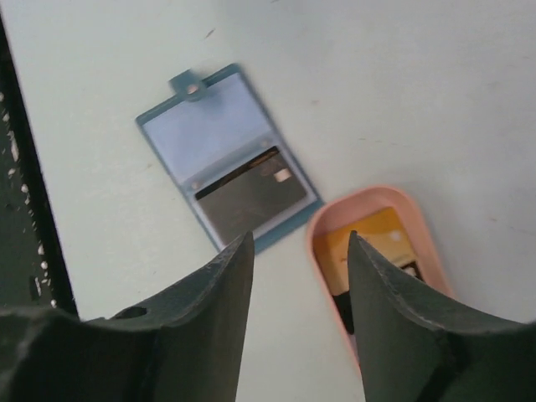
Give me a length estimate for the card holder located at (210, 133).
16.4 centimeters.

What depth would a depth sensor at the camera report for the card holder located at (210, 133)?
31.7 centimeters.

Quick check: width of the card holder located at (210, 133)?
10.0 centimeters.

